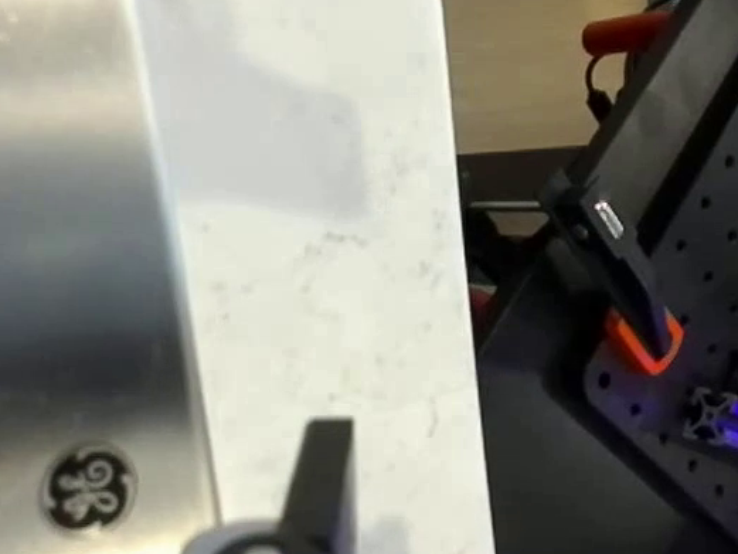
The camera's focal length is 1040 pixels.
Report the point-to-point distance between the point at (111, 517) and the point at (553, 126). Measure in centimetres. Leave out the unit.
127.1
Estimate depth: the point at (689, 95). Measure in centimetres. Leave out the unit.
48.8
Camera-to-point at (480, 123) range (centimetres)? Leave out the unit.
133.6
